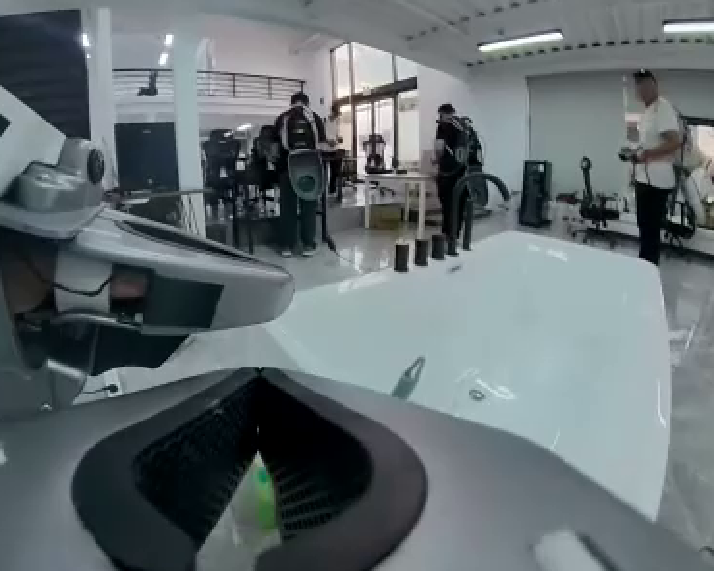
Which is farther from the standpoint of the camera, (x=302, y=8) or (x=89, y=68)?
(x=302, y=8)

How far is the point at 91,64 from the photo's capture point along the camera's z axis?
159.5 centimetres

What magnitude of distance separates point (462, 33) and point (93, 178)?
4776 millimetres

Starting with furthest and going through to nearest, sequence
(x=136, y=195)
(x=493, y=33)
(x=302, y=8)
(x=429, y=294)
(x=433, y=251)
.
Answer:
(x=493, y=33), (x=302, y=8), (x=136, y=195), (x=433, y=251), (x=429, y=294)

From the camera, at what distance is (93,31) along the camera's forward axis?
142.9 cm

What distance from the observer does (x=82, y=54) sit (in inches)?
60.83

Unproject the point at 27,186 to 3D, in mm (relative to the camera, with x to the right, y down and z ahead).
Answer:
(-116, -33, 58)

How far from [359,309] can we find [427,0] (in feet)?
12.47

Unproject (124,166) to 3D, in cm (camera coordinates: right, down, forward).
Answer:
(-141.6, -72.5, 132.5)

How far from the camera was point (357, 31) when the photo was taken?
3003 mm

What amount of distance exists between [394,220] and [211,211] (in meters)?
2.47

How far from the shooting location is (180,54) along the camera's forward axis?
1814mm

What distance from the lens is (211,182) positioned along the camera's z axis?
128.57 inches

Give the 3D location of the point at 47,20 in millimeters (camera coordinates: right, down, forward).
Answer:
(-2856, -2615, 1047)

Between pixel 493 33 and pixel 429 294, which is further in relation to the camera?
pixel 493 33

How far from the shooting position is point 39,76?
1354 mm

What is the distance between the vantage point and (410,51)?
3.68 metres

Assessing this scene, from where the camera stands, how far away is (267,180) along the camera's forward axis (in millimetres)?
2793

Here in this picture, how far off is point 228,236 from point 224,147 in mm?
1279

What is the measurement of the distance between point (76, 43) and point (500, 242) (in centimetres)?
408.2

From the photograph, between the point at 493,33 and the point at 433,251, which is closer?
the point at 433,251

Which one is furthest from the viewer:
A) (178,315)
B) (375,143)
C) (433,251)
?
(375,143)

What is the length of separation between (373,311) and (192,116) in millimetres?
2621
